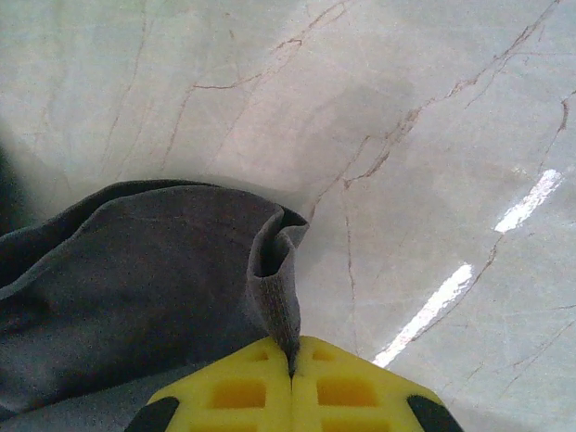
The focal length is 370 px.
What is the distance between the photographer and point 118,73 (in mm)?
147

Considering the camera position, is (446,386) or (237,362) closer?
(237,362)

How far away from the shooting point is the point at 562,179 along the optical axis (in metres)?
0.125

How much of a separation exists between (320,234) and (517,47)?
0.092 m

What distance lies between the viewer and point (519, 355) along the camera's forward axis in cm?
14.4

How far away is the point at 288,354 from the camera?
0.079 metres

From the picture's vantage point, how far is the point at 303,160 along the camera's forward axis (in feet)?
0.463

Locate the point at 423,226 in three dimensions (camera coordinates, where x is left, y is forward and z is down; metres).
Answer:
(-0.051, 0.138, 0.004)

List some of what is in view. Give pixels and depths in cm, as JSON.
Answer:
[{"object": "cloth", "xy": [131, 266], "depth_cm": 15.7}]

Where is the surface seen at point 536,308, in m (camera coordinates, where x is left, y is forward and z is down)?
(-0.094, 0.138, 0.035)

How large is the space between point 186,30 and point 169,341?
13.2 cm

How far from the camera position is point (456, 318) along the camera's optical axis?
0.145 meters

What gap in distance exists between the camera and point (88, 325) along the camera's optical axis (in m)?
0.160

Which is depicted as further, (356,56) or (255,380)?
(356,56)

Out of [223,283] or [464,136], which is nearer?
[464,136]

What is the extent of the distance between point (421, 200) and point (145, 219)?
11.2 centimetres

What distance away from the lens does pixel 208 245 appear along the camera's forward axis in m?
0.155

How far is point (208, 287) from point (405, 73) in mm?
116
